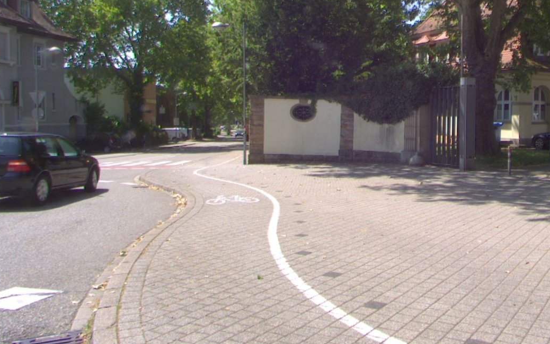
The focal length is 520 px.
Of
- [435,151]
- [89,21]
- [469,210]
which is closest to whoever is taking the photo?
[469,210]

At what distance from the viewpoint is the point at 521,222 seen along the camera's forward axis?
7690 mm

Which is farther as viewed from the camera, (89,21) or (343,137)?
(89,21)

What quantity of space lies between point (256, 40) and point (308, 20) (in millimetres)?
4354

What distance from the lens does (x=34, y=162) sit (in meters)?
11.0

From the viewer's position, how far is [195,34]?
46.2 metres

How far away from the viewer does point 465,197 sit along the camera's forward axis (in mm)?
10767

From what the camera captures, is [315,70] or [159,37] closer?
[315,70]

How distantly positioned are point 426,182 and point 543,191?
316cm

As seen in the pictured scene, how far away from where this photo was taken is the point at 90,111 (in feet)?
153

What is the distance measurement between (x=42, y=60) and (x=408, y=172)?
34.4 metres

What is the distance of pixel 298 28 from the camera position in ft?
71.3

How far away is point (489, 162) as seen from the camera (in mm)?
18607

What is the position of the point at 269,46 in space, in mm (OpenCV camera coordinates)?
(-209, -5364, 23277)

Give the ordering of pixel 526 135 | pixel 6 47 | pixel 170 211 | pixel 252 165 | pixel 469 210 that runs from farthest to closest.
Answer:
pixel 6 47 > pixel 526 135 > pixel 252 165 > pixel 170 211 > pixel 469 210

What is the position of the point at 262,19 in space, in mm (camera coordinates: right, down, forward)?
(-484, -6085, 21660)

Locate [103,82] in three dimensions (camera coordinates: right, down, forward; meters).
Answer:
(-16.13, -8.32, 52.97)

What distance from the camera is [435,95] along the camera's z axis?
59.2 ft

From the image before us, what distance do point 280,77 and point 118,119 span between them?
35.6 metres

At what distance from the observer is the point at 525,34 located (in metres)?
22.4

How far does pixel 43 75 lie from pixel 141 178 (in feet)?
95.2

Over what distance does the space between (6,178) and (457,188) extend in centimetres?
950

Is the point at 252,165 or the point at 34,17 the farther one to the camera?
the point at 34,17
